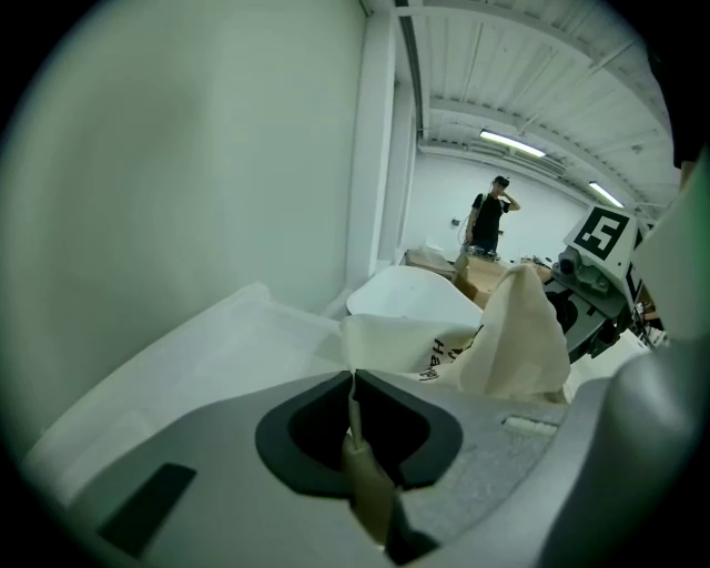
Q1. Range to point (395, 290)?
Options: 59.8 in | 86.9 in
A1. 59.8 in

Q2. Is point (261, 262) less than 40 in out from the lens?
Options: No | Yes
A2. Yes

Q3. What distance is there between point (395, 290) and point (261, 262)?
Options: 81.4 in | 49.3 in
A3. 49.3 in

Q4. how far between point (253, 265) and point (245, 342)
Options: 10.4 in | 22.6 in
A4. 10.4 in

